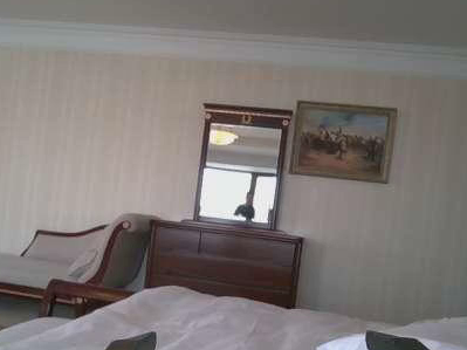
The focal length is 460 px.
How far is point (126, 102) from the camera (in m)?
3.83
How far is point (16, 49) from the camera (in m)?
3.94
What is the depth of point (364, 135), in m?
3.59
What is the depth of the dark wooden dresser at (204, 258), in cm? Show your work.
Physical span ≈ 108.4 cm
Edges: (150, 252), (298, 271)
Apparent span = √((298 - 150)² + (271 - 252)²) = 149 px
Depth = focal length × physical span / apparent span = 460 × 108.4 / 149 = 334.7 cm
